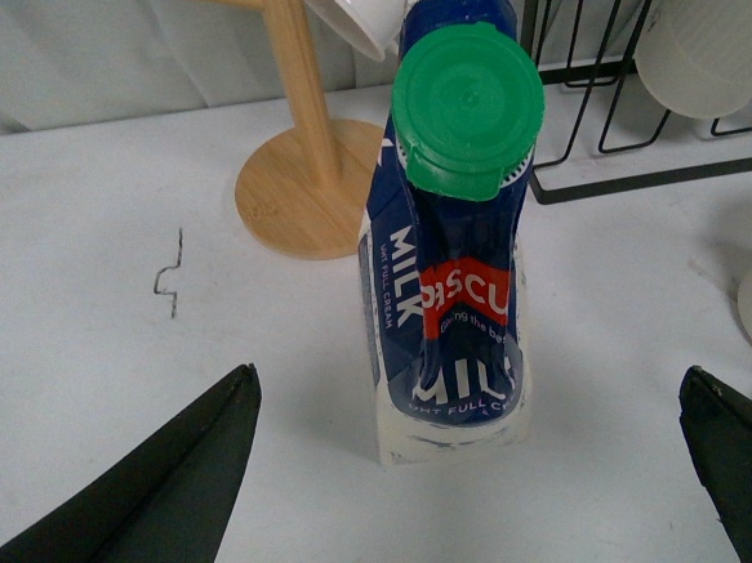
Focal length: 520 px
Straight-line range from the fingertips to the wooden mug tree at 290,99: 226 millimeters.
The distance separating the milk carton at 452,280 from the fingertips is 22 millimeters.
